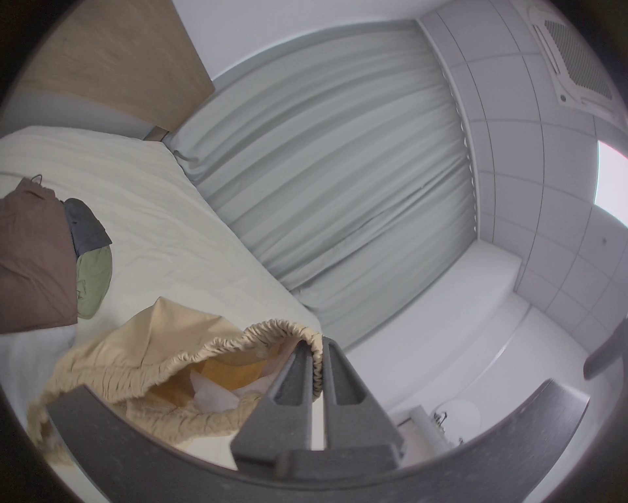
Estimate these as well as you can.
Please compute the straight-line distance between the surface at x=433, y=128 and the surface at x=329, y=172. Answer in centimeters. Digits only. 117.3
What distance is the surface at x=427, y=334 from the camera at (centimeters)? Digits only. 164.6
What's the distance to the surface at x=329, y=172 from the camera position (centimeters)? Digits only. 114.2
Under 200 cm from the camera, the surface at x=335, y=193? yes
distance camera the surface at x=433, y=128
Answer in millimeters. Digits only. 1166
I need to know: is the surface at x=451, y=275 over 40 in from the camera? yes
